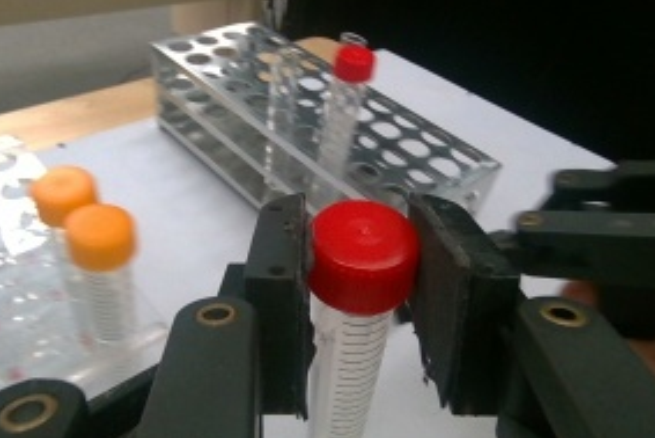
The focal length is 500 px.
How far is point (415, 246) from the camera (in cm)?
9.6
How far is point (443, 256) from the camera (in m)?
0.083
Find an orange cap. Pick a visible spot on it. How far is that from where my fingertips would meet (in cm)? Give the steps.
Where the fingertips would meet: at (349, 238), depth ≈ 11.2 cm
Orange cap: at (61, 191), depth ≈ 16.3 cm
Ahead = object depth − fingertip depth = 16.3 − 11.2 = 5.1 cm
Right of the fingertips ≈ -8.9 cm
Down from the fingertips ≈ -1.4 cm
Straight-line distance = √(ahead² + right² + down²) = √(5.1² + (-8.9)² + (-1.4)²) = 10.4 cm
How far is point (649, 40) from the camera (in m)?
0.903
